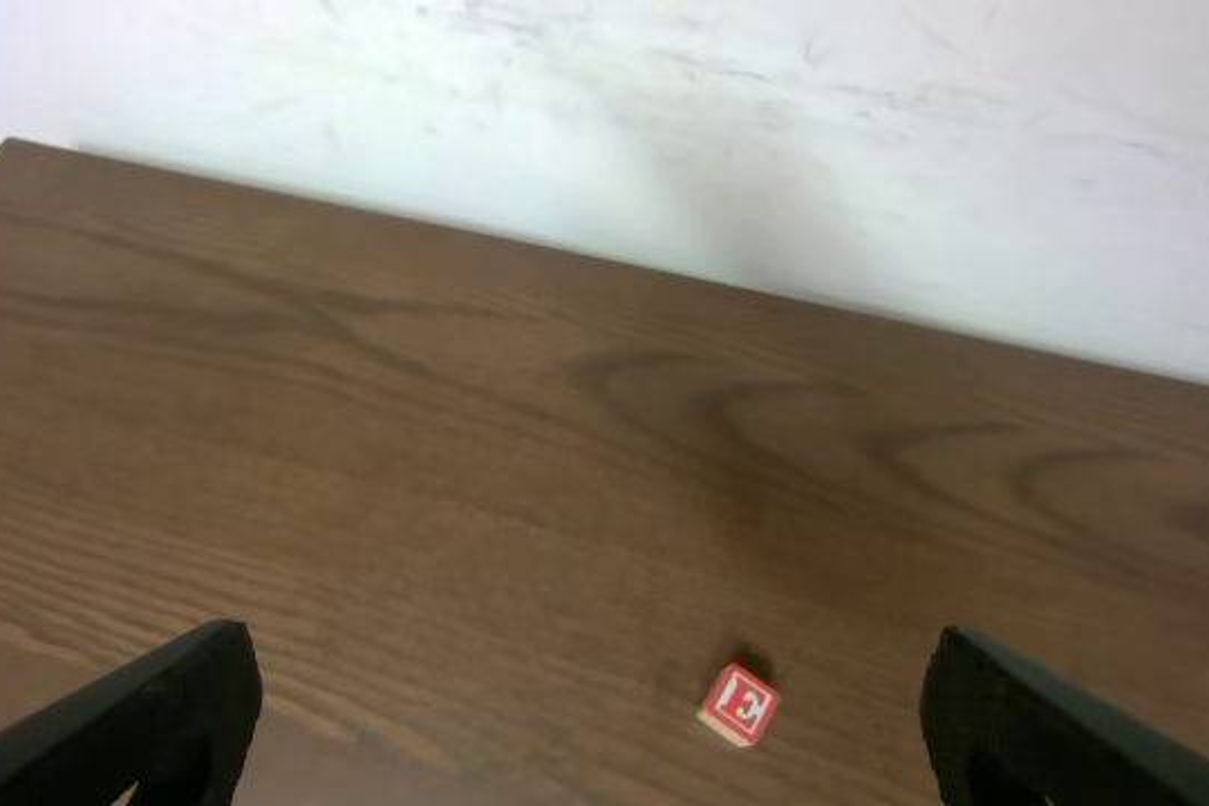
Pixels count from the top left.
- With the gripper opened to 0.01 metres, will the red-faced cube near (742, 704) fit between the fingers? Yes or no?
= no
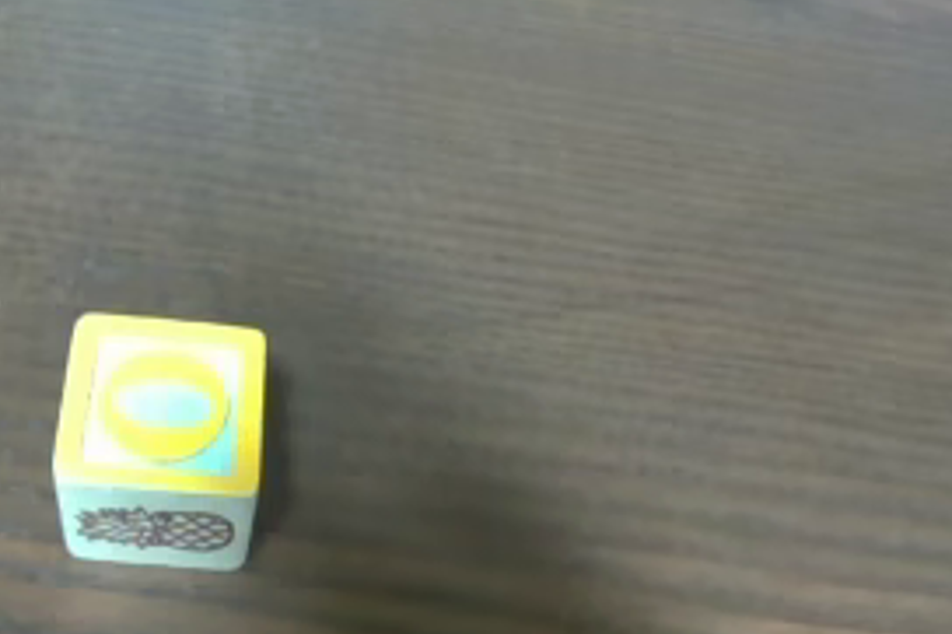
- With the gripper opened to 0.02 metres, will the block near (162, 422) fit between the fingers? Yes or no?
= no
